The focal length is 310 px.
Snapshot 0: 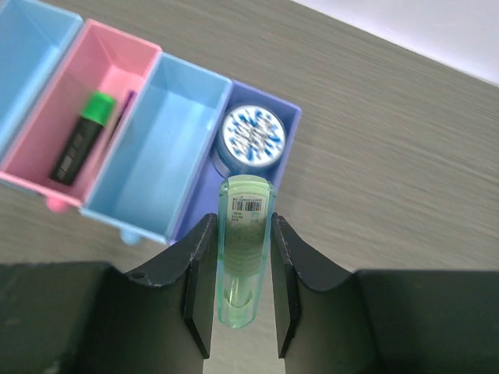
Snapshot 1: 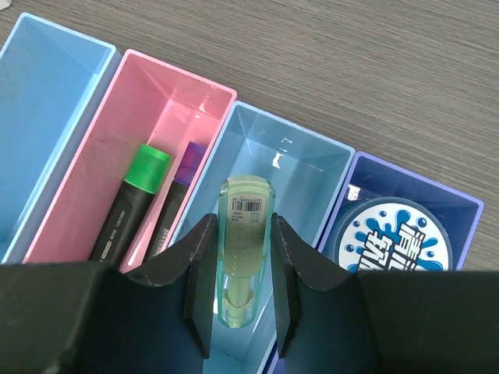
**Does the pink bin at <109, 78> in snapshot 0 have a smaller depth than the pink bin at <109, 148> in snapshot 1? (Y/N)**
N

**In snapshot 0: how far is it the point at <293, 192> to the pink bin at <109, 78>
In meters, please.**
0.250

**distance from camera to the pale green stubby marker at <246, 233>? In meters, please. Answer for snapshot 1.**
0.137

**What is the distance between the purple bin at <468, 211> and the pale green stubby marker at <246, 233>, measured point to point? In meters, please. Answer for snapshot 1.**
0.126

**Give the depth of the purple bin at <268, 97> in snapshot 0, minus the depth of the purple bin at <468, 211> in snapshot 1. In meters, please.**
0.135

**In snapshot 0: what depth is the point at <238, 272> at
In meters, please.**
0.143

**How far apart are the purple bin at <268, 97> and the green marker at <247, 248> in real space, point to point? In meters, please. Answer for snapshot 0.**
0.201

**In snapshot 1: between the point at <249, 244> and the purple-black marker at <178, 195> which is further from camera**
purple-black marker at <178, 195>

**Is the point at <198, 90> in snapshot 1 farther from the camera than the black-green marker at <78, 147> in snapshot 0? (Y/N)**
N

